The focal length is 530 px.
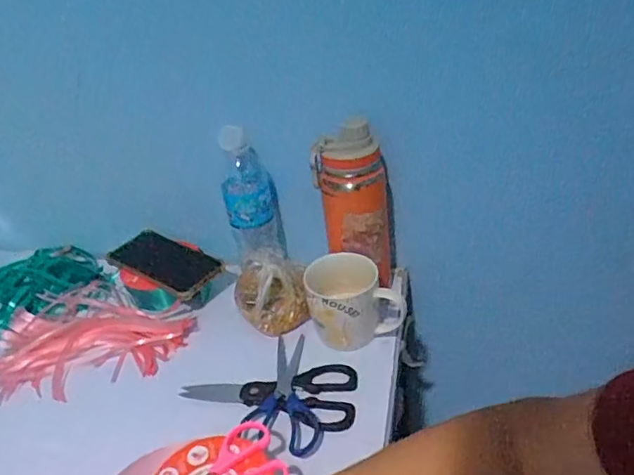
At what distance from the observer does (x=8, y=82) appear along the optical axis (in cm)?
74.4

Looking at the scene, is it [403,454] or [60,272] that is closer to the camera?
[403,454]

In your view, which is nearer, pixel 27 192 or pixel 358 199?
pixel 358 199

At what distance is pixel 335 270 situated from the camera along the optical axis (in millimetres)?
664

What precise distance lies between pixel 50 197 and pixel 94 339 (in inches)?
12.05

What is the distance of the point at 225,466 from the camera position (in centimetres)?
47.5

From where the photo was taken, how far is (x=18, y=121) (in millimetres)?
785

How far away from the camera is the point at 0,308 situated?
75.5 centimetres

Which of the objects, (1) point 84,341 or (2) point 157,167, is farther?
(2) point 157,167

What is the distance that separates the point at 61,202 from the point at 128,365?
35.9 cm

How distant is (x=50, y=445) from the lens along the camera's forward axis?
1.900 ft

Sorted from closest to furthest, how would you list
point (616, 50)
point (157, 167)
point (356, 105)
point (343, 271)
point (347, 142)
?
1. point (616, 50)
2. point (356, 105)
3. point (347, 142)
4. point (343, 271)
5. point (157, 167)

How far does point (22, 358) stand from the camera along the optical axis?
667 millimetres

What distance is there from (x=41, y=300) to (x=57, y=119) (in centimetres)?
25.9

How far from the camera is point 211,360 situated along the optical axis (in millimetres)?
652

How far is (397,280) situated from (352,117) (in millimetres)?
274

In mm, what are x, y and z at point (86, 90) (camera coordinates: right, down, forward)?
(-309, -196, 716)

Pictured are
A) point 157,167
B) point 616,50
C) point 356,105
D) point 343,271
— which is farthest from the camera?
point 157,167

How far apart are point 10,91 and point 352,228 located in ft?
1.73

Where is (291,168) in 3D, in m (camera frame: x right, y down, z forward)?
(-0.035, -0.094, 0.731)

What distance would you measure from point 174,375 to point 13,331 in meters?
0.25

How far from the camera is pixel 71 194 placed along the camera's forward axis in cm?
85.8

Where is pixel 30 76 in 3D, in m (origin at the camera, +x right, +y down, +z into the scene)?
(-0.391, -0.219, 0.729)
